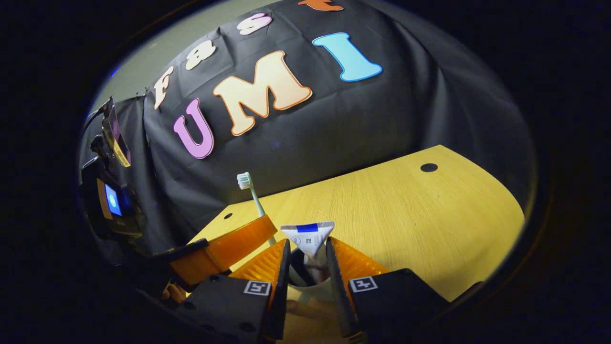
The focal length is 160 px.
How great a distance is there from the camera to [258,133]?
54.4 cm

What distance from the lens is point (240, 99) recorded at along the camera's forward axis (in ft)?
1.586

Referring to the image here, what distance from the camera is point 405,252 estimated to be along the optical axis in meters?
0.166

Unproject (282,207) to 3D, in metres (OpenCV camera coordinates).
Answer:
(-0.078, 0.120, 0.505)

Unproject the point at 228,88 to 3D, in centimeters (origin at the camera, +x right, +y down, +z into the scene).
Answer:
(-31.4, -40.4, 46.3)

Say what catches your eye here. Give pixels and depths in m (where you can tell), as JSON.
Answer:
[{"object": "toothpaste", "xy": [308, 236], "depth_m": 0.127}, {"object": "toothbrush", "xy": [252, 193]}, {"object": "pale cup", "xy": [310, 281]}]

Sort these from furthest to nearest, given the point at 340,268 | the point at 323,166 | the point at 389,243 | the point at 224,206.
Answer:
the point at 224,206 → the point at 323,166 → the point at 389,243 → the point at 340,268

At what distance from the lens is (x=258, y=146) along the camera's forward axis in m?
0.572

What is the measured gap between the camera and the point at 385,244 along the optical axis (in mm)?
203

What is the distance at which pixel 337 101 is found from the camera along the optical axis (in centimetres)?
44.8

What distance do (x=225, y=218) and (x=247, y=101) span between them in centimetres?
57.8

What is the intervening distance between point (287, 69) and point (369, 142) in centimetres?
42.1

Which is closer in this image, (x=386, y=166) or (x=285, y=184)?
(x=386, y=166)

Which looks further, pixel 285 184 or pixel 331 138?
pixel 285 184

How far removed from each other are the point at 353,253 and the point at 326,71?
55.8 centimetres

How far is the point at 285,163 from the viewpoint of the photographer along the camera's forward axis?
1.937 feet

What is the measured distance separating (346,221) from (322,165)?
0.306 metres

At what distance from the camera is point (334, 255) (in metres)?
0.105
